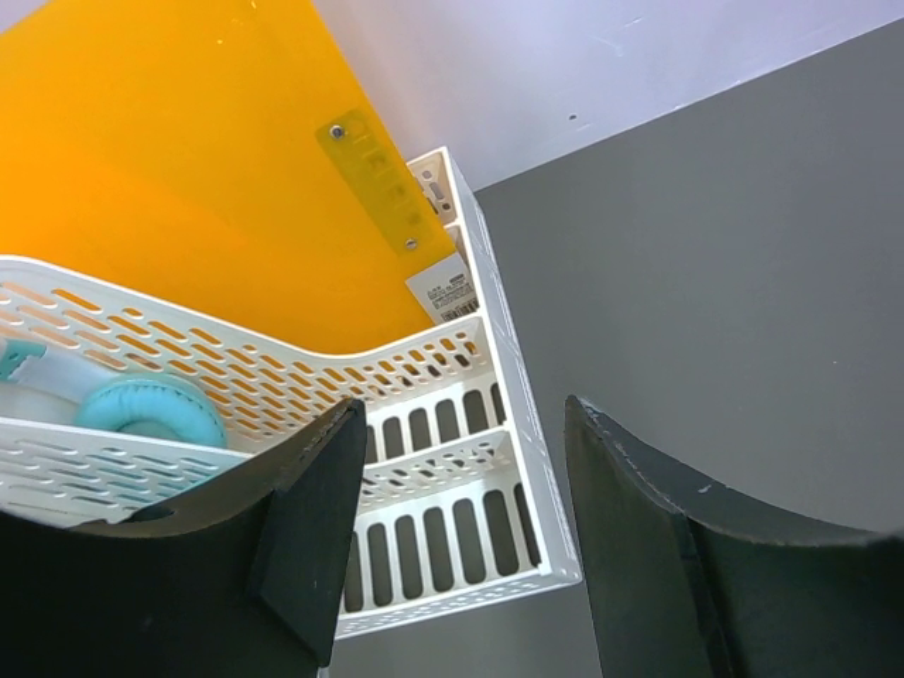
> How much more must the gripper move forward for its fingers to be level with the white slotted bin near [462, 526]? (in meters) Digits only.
0.070
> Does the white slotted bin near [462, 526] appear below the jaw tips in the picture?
yes
